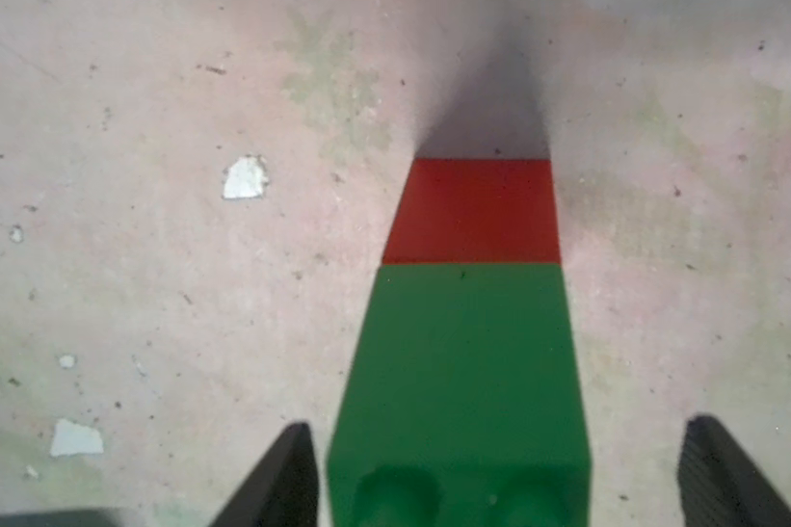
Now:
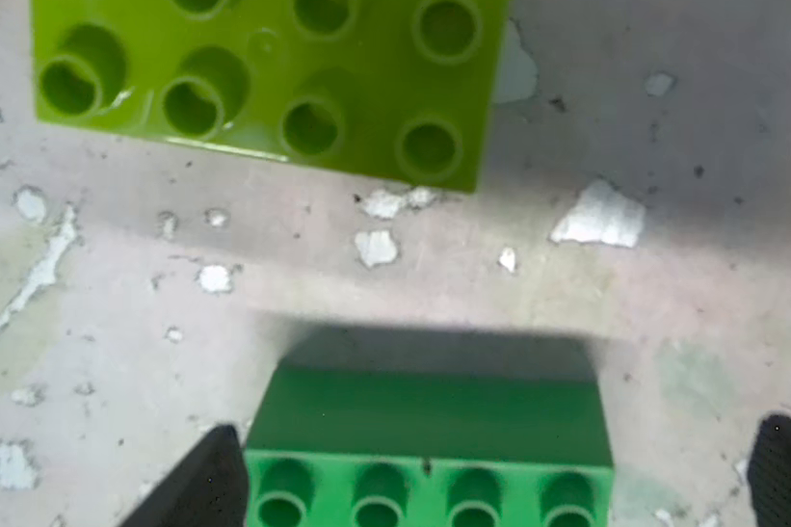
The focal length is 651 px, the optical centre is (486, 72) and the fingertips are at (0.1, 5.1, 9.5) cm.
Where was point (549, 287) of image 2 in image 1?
[65, 483]
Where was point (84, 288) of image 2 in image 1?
out of view
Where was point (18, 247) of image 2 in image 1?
out of view
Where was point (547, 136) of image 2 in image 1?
[17, 400]
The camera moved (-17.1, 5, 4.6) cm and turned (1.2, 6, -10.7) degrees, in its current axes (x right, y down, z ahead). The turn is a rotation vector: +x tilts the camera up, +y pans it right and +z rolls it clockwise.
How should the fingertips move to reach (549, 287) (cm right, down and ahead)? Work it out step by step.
In image 1: (65, 483)
Lens distortion: small
With the camera's turn undone = (65, 483) rotated by (-1.2, -6, 10.7) degrees = (-126, 438)
Disparity in x = -126 − 549 = -675 px
Pixels from centre = -126 − 486 = -612 px
Depth = (focal length × move right − pixels from centre × move ahead) / disparity = (651 × (-17.1) − (-612) × 4.6) / (-675) = (-11132.1 − (-2815.2)) / (-675) = -8316.9 / (-675) = 12.3 cm
Right of the camera ≈ 1.2 cm
Down from the camera ≈ 3.8 cm
From the fingertips = (right, down, depth) − fingertips = (1.2, 3.8, 12.3) − (0.1, 5.1, 9.5) = (1.1, -1.3, 2.8) cm
Would the fingertips close on that exact spot? no
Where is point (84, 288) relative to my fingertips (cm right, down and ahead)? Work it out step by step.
In image 1: out of view, so can't triangulate
Estimated depth ≈ 12.4 cm
Right of the camera ≈ -7.7 cm
Down from the camera ≈ 3.8 cm
From the fingertips = (right, down, depth) − fingertips = (-7.7, 3.8, 12.4) − (0.1, 5.1, 9.5) = (-7.8, -1.3, 2.9) cm
Would the fingertips close on that exact spot? no
